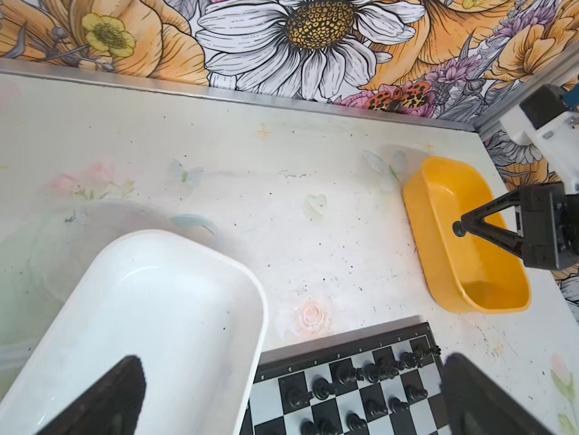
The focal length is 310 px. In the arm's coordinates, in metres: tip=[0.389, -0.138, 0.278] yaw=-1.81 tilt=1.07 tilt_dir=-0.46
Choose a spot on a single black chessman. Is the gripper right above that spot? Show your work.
Single black chessman: pixel (459, 228)
Where the gripper would land: (190, 397)
Gap right in the picture ~ 0.257 m
Gap up in the picture ~ 0.152 m
Picture right, in the arm's axes = (cos(yaw), sin(yaw)) = (cos(-1.81), sin(-1.81)) = (-0.237, -0.972)
Picture up, in the arm's axes = (-sin(yaw), cos(yaw)) = (0.972, -0.237)
Move = gap right * picture right + gap up * picture up = 0.257 * (-0.237, -0.972) + 0.152 * (0.972, -0.237) = (0.087, -0.286) m
Target = tip + move = (0.389, -0.138) + (0.087, -0.286) = (0.476, -0.424) m
Length of the move = sqrt(0.087**2 + (-0.286)**2) = 0.299 m
Lined up (within 0.02 m)? 0.299 >= 0.02, so no
